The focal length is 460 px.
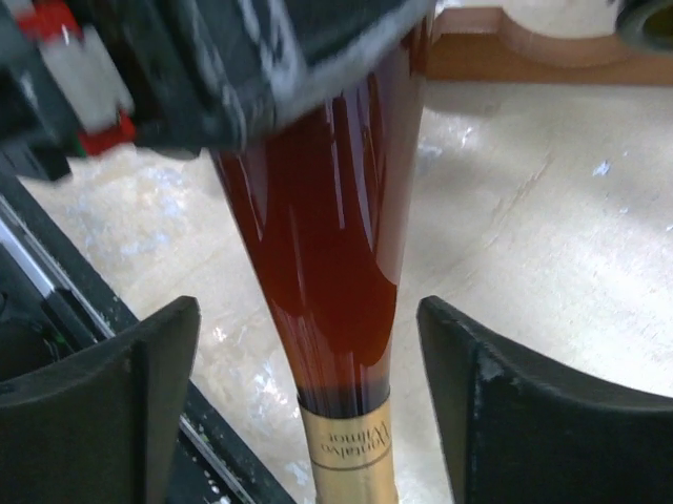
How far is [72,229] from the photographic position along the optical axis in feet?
0.962

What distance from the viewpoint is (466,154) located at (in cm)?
24.4

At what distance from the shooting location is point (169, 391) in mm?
119

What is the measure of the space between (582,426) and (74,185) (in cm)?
32.4

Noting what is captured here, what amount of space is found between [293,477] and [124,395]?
17.0 centimetres

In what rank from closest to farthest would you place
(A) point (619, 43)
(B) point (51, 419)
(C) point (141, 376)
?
(B) point (51, 419)
(C) point (141, 376)
(A) point (619, 43)

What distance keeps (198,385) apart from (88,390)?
0.619ft

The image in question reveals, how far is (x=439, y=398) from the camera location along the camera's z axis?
132mm

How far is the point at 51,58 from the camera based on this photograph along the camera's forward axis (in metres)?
0.053

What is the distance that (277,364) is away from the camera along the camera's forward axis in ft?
0.809

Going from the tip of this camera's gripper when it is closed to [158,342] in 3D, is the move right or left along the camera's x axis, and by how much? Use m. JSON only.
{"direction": "left", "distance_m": 0.035}

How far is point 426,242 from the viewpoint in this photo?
240 mm

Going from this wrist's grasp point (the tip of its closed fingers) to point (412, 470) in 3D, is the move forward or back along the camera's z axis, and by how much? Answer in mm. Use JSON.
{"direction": "forward", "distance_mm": 73}

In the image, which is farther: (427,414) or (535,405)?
(427,414)

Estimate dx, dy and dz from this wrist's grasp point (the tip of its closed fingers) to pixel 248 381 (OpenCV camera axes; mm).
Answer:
(-39, 54, 99)

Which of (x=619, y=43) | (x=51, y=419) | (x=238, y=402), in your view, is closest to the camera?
(x=51, y=419)

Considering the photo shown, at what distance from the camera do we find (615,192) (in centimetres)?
22.5

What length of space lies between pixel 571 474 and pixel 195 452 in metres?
0.228

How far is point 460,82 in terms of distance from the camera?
25.1 cm

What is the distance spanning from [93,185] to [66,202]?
2.3 cm

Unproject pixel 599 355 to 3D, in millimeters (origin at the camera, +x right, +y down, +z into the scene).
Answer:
(121, 48, 214)

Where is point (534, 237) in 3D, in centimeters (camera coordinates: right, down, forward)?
(9.7, -0.7, 22.9)

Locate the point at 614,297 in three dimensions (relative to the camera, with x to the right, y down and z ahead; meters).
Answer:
(0.129, 0.021, 0.217)

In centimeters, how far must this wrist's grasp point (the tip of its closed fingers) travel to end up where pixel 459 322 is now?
5.1

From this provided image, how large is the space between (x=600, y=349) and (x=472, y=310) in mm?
59

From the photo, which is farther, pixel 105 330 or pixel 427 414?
pixel 105 330
